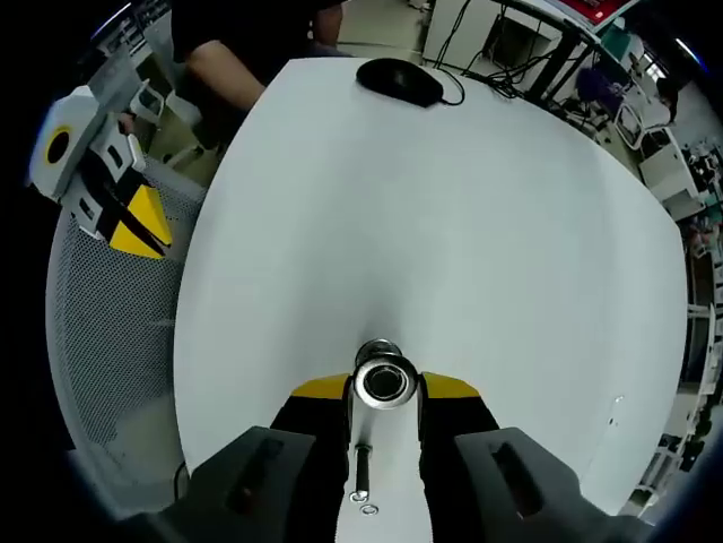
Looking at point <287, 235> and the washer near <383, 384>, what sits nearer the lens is the washer near <383, 384>.
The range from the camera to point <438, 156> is 22 centimetres.
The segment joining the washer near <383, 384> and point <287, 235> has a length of 15 centimetres.
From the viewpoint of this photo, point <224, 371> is 17 centimetres away.
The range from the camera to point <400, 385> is 12 centimetres.
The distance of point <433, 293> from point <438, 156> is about 14 centimetres.
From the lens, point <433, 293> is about 19 centimetres away.
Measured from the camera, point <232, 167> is 21 centimetres away.
